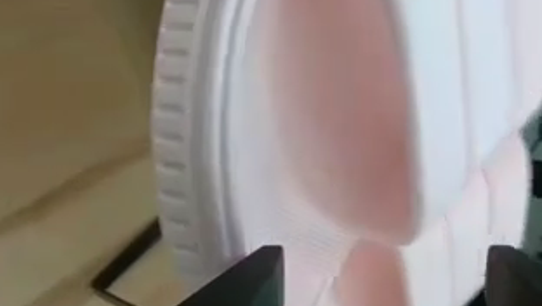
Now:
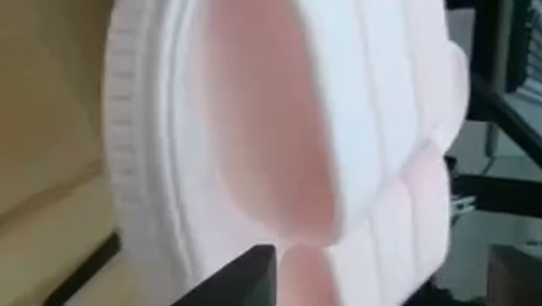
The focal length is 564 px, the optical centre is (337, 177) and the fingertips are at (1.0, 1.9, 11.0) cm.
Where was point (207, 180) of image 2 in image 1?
[266, 171]
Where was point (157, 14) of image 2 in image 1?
out of view
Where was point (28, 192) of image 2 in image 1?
[78, 169]
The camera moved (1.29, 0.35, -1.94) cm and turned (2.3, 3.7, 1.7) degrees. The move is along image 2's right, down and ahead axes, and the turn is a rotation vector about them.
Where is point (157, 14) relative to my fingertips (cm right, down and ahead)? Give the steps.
Match in image 1: out of view, so can't triangulate
Depth by eye ~ 14.9 cm
Right of the camera = (x - centre x) * depth / focal length = (157 - 337) * 14.9 / 564 = -4.8 cm
Down from the camera = (y - centre y) * depth / focal length = (14 - 177) * 14.9 / 564 = -4.3 cm
From the fingertips = (right, down, depth) - fingertips = (-4.8, -4.3, 14.9) - (1.0, 1.9, 11.0) = (-5.8, -6.2, 3.9) cm
Between the fingers? no
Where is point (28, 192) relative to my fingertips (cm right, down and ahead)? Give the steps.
Match in image 1: (78, 169)
Lens distortion: small
With the camera's turn undone = (78, 169) rotated by (-2.3, -3.7, -1.7) degrees = (33, 200)
Shift in y = 200 - 192 = 8 px, too small to triangulate
Depth by eye ~ 30.5 cm
Right of the camera ~ -16.9 cm
Down from the camera ~ 0.8 cm
From the fingertips = (right, down, depth) - fingertips = (-16.9, 0.8, 30.5) - (1.0, 1.9, 11.0) = (-17.9, -1.1, 19.5) cm
Between the fingers? no
